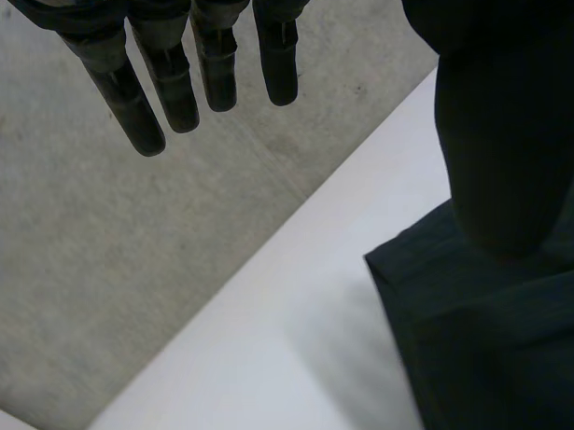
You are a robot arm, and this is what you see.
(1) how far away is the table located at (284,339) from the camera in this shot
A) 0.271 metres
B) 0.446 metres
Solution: B
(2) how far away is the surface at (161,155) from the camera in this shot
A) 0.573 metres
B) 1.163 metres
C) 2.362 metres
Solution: A
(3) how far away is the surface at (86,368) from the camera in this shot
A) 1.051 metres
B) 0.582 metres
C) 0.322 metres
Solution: B
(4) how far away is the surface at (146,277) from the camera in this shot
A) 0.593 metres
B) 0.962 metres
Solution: A
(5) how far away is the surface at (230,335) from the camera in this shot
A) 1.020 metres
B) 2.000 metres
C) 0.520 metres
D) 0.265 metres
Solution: C
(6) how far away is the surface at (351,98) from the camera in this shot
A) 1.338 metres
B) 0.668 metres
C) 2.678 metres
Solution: B
